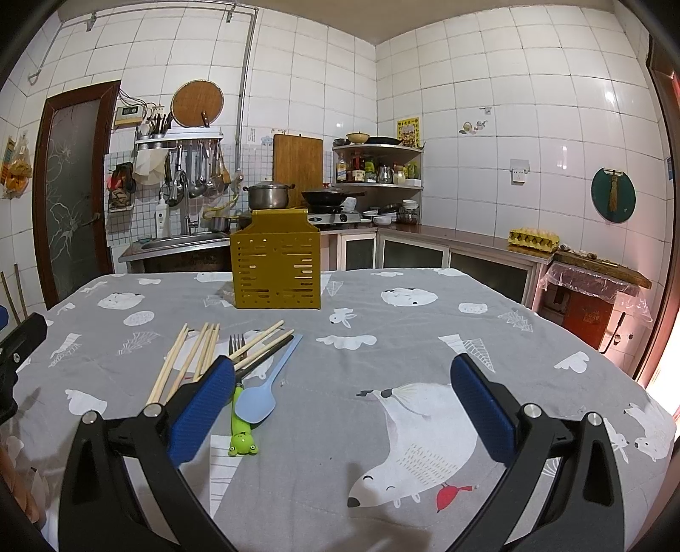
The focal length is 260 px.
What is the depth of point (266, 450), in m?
0.17
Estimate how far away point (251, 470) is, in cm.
14.6
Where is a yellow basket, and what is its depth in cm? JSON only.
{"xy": [277, 254], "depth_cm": 41.7}
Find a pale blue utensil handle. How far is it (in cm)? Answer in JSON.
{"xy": [296, 340], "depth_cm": 33.7}
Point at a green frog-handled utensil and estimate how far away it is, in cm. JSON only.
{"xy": [242, 439], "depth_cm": 16.2}
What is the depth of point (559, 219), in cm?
120.3
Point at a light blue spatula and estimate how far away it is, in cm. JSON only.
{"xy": [256, 403], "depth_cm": 20.9}
